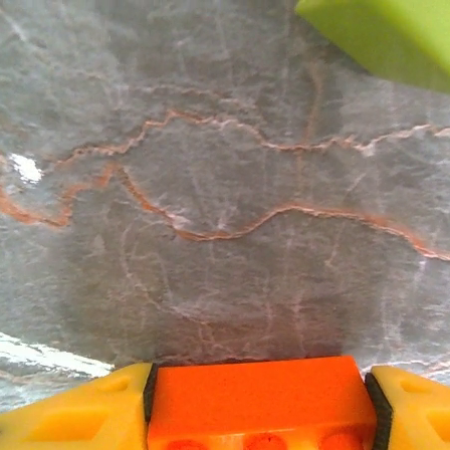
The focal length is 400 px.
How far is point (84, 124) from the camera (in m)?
0.068
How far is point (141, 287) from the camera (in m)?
0.085
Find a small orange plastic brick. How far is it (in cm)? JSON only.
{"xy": [293, 419], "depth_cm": 7.9}
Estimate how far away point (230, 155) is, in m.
0.074
